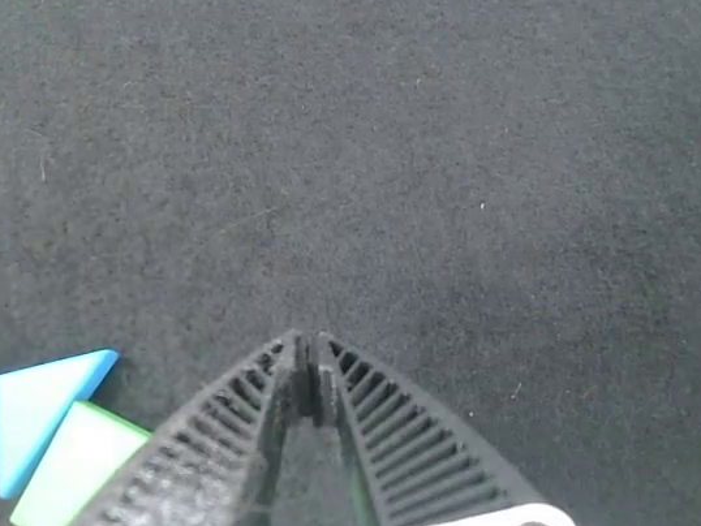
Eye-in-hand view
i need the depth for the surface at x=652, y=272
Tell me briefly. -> Depth: 16.8 cm.
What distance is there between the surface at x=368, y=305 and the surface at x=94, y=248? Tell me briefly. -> About 8.8 cm, straight-line.
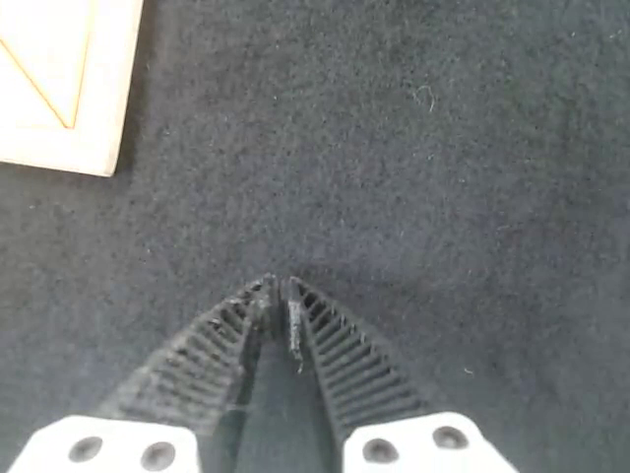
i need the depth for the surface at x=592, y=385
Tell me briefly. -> Depth: 14.9 cm.
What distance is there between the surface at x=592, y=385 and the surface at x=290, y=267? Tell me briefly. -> About 10.8 cm, straight-line.
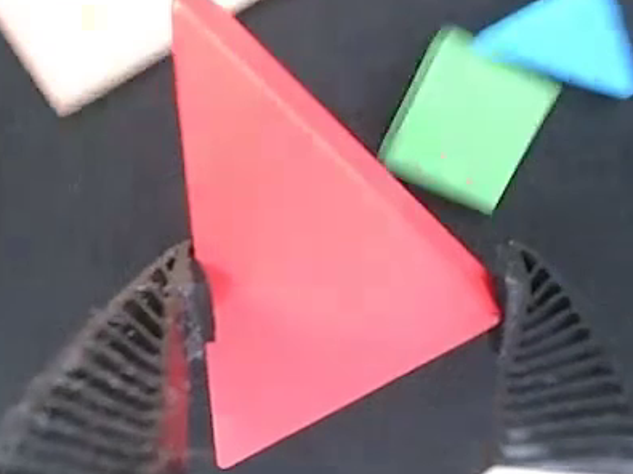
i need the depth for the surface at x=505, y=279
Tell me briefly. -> Depth: 12.1 cm.
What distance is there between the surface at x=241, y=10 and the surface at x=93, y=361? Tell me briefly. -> About 11.1 cm, straight-line.
